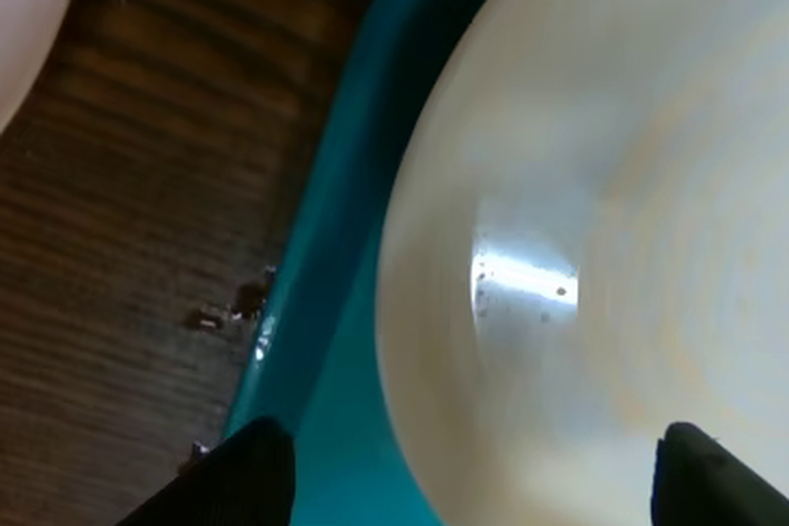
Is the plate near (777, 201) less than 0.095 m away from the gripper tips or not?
Yes.
